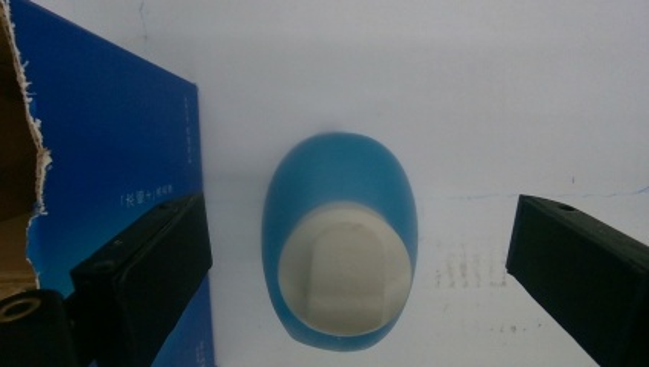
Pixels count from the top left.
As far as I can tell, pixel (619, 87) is 0.274m from the camera.
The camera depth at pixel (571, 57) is 0.269m.
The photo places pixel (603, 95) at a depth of 0.274m.
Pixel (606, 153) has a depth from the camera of 0.279m.
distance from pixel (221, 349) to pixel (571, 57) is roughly 0.386m
